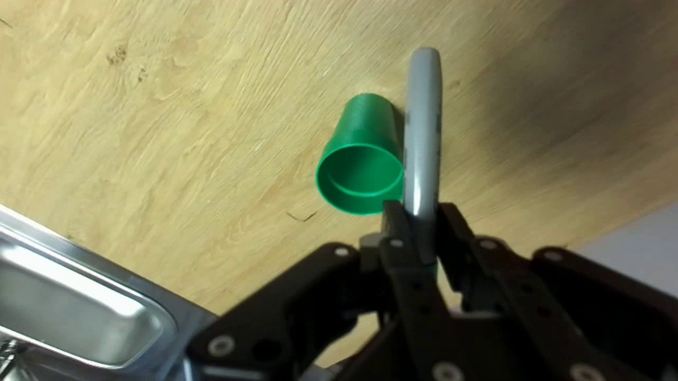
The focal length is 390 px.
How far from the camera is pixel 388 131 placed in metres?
0.327

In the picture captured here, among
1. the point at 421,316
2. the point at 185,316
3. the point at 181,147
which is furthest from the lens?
the point at 185,316

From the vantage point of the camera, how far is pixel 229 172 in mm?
459

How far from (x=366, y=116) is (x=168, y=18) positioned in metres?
0.203

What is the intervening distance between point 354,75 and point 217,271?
364 millimetres

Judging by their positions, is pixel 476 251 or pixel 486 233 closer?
pixel 476 251

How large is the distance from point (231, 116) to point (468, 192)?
279 mm

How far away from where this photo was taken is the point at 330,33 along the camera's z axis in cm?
34.9

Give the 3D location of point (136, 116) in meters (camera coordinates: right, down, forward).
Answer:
(-0.224, -0.082, 0.424)

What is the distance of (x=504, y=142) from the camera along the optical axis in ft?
1.328

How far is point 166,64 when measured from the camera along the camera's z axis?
0.384 meters

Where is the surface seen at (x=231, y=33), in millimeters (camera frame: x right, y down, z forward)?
(-102, -146, 359)

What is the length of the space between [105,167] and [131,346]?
46.4cm

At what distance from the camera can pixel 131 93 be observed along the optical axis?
40.7 centimetres

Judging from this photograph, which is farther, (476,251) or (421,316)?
(476,251)

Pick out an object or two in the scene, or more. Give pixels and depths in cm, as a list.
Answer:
- metal sink (74, 296): 68.5 cm

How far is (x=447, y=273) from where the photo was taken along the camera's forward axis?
0.148 m

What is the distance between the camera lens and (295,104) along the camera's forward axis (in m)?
0.398
